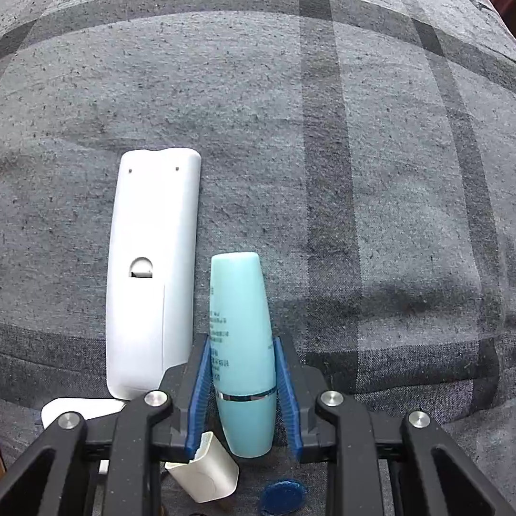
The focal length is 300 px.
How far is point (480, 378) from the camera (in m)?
0.14
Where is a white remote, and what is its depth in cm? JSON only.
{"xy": [152, 270], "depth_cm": 13.3}
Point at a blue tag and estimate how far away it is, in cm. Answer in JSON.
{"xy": [278, 499], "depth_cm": 12.7}
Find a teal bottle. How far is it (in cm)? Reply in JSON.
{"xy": [242, 318], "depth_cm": 10.5}
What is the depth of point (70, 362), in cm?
13.7
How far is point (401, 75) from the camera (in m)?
0.16
